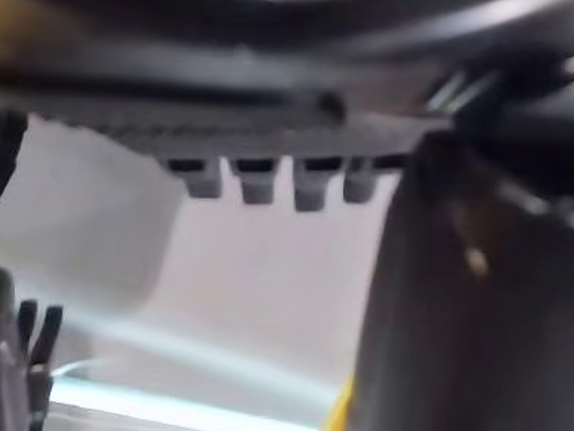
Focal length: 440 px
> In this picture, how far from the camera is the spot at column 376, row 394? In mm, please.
64
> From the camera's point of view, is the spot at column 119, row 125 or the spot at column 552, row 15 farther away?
spot at column 119, row 125
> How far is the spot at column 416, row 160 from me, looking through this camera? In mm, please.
62
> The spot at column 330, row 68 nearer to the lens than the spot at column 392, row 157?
yep
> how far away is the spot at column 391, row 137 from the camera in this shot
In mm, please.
71
